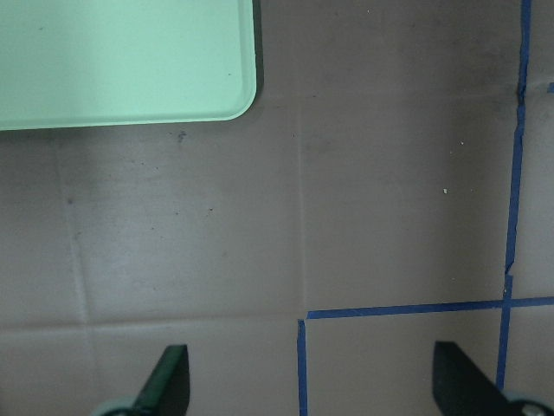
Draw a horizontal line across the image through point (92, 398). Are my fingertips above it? yes
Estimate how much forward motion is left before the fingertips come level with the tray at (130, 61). around 25.1 centimetres
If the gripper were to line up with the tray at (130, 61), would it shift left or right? left
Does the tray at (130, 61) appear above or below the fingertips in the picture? above
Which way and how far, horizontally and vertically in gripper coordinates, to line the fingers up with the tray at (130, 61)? left by 16.0 centimetres; up by 17.8 centimetres
